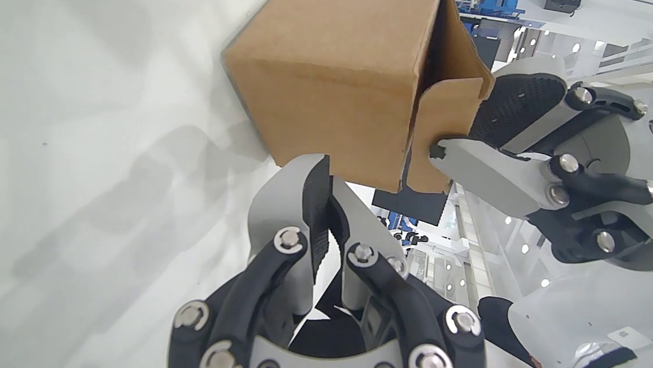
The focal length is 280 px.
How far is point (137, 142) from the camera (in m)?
0.10
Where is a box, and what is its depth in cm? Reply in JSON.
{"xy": [353, 68], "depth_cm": 10.2}
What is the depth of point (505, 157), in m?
0.11
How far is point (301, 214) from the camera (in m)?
0.09
